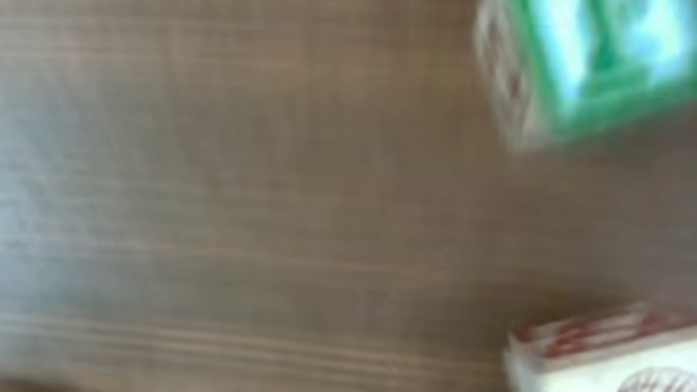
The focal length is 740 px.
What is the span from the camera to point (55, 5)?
6.52 inches

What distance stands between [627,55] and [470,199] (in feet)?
0.14

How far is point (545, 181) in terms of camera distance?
0.543 feet

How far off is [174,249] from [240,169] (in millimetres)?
24

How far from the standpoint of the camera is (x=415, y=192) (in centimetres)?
16.5

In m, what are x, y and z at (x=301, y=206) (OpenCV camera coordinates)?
(-0.011, 0.002, 0.165)

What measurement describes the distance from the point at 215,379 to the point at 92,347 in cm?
3.0

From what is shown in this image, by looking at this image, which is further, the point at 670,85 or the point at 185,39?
the point at 185,39

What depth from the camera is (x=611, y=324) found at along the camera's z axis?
6.23 inches

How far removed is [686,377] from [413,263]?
5.5 centimetres

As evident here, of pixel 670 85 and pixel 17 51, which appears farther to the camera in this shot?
pixel 17 51

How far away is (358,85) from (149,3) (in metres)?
0.05

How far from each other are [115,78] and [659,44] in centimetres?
11.0

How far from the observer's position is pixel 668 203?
16.6 cm

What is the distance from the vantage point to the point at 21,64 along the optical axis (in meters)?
0.17

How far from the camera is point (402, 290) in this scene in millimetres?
165

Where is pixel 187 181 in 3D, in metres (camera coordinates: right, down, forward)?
(-0.037, -0.003, 0.165)

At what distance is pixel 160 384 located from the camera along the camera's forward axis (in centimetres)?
16.3

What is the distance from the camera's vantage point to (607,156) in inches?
6.53

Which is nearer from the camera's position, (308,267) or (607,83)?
(607,83)

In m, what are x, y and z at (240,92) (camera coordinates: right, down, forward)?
(-0.025, -0.023, 0.165)
